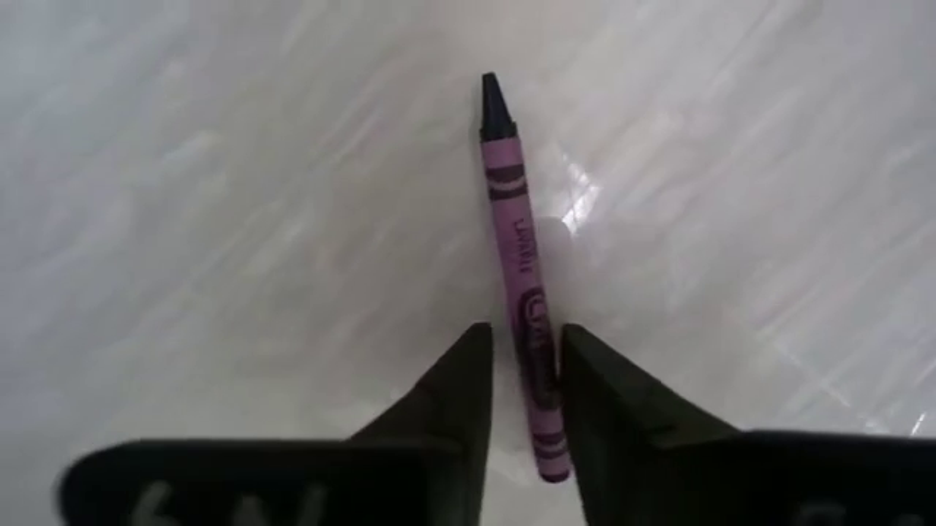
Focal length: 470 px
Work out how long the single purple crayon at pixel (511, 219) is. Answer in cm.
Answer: 8.4cm.
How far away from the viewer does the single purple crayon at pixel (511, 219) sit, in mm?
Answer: 90mm.
